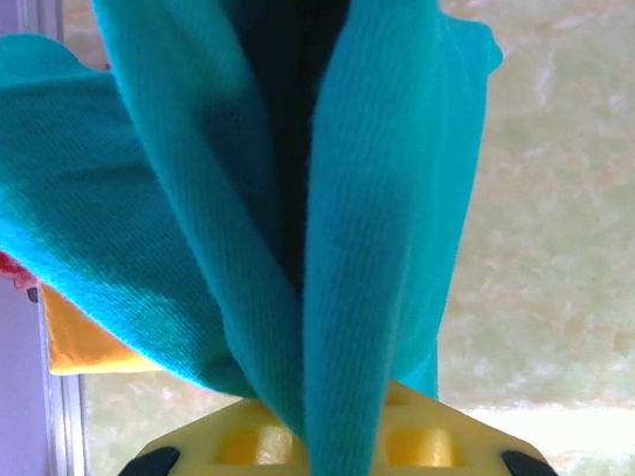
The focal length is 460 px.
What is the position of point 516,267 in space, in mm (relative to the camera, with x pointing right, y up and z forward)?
(158, -23, 359)

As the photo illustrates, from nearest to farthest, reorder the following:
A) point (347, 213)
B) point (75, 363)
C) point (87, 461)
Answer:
point (347, 213) < point (75, 363) < point (87, 461)

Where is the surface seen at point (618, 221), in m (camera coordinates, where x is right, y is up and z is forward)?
(0.235, 0.013, 0.348)

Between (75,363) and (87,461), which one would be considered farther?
(87,461)

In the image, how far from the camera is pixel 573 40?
343 millimetres

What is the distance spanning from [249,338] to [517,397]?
36.0cm

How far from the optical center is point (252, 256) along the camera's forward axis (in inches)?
2.80

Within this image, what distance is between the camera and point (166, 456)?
0.206ft

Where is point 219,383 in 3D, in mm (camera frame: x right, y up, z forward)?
(-18, -27, 86)

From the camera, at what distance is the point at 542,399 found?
14.31 inches

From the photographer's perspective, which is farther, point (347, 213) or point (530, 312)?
point (530, 312)

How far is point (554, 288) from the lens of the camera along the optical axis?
35.7 cm

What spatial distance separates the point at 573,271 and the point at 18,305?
481 mm

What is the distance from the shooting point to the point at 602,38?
341 mm

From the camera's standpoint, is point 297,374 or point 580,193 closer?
point 297,374

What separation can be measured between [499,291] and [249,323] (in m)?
0.333

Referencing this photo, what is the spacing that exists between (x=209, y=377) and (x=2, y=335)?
1.362 feet

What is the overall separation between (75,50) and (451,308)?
1.252ft

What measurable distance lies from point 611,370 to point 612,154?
0.170 m

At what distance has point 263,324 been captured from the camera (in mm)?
70

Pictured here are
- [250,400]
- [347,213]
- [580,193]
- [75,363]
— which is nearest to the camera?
[347,213]

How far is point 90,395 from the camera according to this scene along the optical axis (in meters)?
0.410

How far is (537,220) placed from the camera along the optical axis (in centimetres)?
35.5
